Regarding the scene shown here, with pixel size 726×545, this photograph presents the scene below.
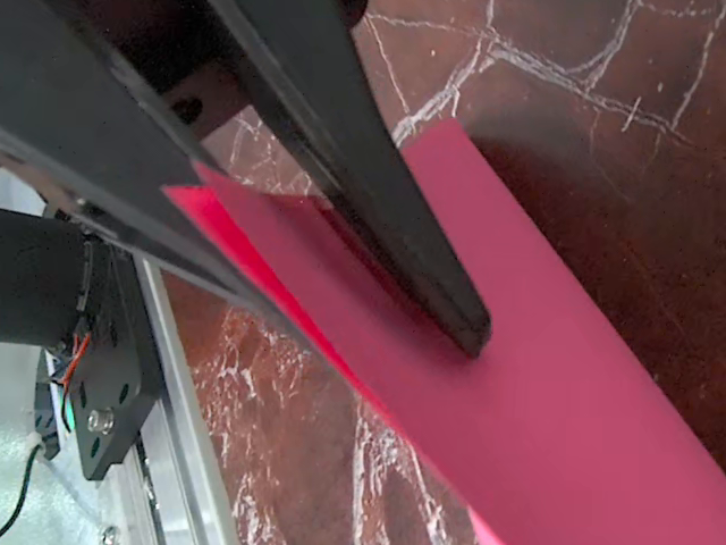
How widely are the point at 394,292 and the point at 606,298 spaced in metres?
0.086

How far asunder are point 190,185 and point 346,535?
179 millimetres

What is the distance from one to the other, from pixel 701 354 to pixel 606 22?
9.2cm

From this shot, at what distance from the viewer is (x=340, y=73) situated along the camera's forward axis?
0.116m

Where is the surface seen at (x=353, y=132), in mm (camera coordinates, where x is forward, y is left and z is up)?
(116, 0, 19)

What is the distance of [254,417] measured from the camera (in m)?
0.326

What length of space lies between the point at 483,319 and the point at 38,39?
0.224 ft

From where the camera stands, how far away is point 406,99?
0.274 metres

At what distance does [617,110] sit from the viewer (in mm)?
194

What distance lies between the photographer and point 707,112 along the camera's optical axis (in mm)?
170

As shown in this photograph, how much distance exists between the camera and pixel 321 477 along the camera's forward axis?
28.3 cm

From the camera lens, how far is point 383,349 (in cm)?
11.1

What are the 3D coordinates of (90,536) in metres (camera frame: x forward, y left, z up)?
(0.432, 0.127, -0.123)

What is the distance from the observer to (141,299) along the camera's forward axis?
0.426 metres

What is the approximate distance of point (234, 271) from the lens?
0.116 m

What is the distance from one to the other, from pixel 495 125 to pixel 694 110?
0.072 metres

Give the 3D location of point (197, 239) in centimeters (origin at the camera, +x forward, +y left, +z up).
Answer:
(11.5, 2.1, 0.4)

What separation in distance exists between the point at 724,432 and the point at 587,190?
72 mm
